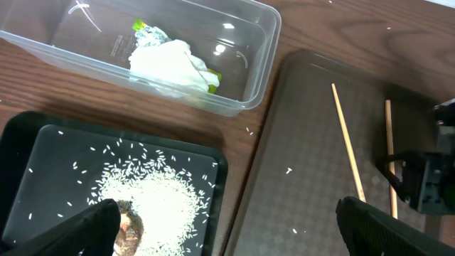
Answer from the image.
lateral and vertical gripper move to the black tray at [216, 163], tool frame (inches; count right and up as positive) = (-0.7, -4.7)
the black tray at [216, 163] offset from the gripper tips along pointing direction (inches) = 8.1
